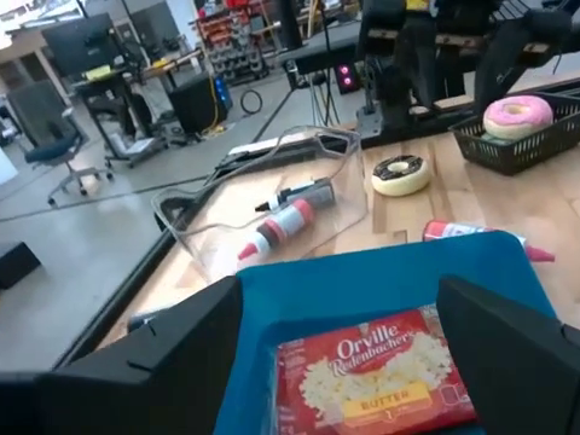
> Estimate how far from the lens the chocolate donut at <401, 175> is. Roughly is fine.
0.5 meters
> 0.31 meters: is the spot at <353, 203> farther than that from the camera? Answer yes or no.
yes
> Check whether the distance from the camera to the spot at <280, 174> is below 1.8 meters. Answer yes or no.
yes
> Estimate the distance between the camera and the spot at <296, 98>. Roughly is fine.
4.8 meters
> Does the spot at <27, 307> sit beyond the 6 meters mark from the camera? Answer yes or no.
no
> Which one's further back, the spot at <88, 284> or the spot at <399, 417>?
the spot at <88, 284>
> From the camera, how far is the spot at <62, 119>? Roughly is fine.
4.1 meters
